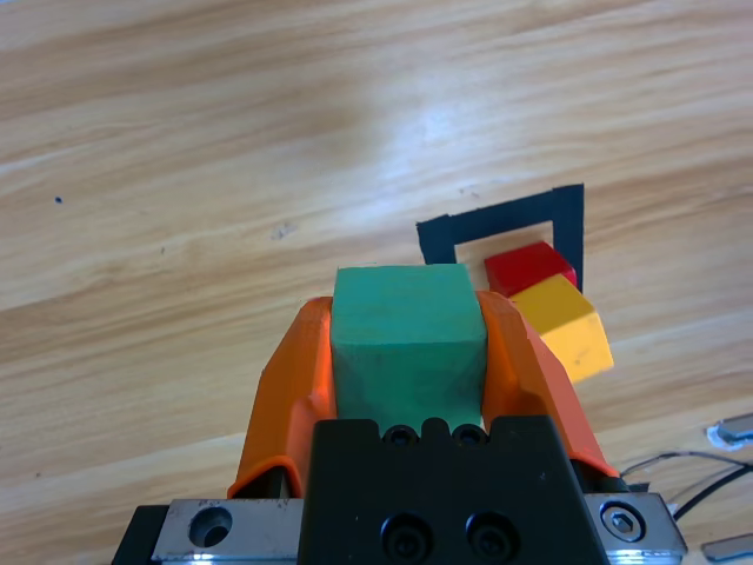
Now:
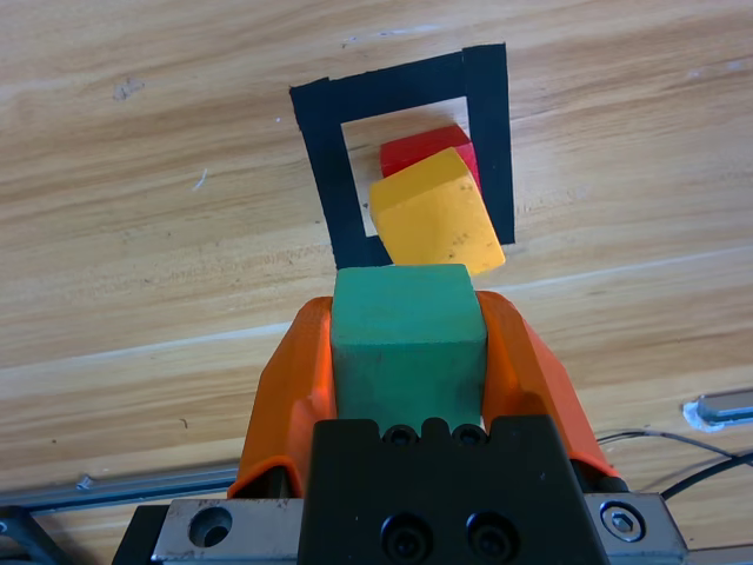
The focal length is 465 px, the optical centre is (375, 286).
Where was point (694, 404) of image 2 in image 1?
[715, 427]
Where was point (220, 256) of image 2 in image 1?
hidden
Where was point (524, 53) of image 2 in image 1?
[596, 189]
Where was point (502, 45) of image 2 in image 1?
[582, 184]
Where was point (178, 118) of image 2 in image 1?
[323, 250]
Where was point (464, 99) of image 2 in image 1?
[550, 222]
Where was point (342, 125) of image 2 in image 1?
[455, 246]
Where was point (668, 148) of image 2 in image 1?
[699, 246]
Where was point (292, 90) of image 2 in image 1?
[418, 224]
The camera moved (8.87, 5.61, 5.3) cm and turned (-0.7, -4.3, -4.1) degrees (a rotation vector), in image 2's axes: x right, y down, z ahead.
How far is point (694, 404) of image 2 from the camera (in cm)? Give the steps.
In image 1: (715, 427)
Lens distortion: small
Corrected for the turn = (715, 427) rotated by (0.7, 4.3, 4.1) degrees = (758, 456)
Disparity in x = 758 - 694 = 64 px
Pixels from centre = 758 - 375 = 383 px
Depth = (focal length * move right - pixels from centre * move ahead) / disparity = (465 * 8.87 - 383 * 5.3) / 64 = (4124.55 - 2029.9) / 64 = 2094.65 / 64 = 32.7 cm
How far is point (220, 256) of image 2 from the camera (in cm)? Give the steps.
In image 1: hidden, so can't triangulate
Estimated depth ~ 26.4 cm
